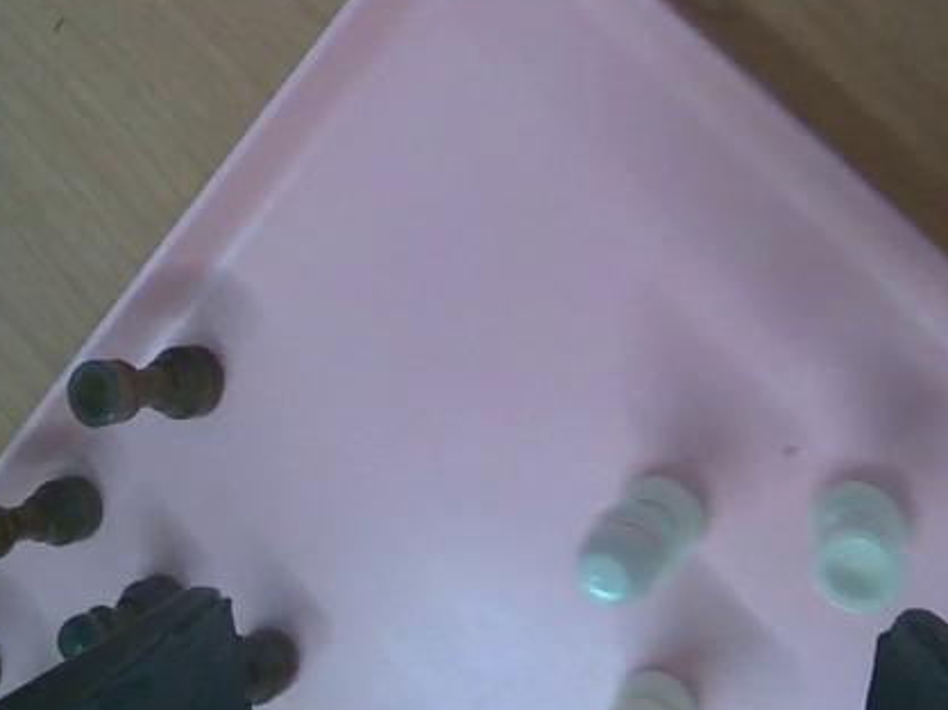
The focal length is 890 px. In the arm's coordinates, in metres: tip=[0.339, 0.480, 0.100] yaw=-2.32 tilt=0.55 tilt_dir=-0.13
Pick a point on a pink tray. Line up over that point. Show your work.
Pink tray: at (520, 257)
Where the gripper would land: (668, 545)
Offset right in the picture ≈ -0.038 m
Offset up in the picture ≈ 0.048 m
Picture right, in the arm's axes = (cos(yaw), sin(yaw)) = (cos(-2.32), sin(-2.32)) = (-0.681, -0.732)
Picture up, in the arm's axes = (-sin(yaw), cos(yaw)) = (0.732, -0.681)
Move = offset right * picture right + offset up * picture up = -0.038 * (-0.681, -0.732) + 0.048 * (0.732, -0.681) = (0.061, -0.005) m
Goal = tip + move = (0.339, 0.480) + (0.061, -0.005) = (0.400, 0.475) m
Distance to move = sqrt(0.061^2 + (-0.005)^2) = 0.061 m
Already lined up (within 0.02 m)? 0.061 >= 0.02, so no
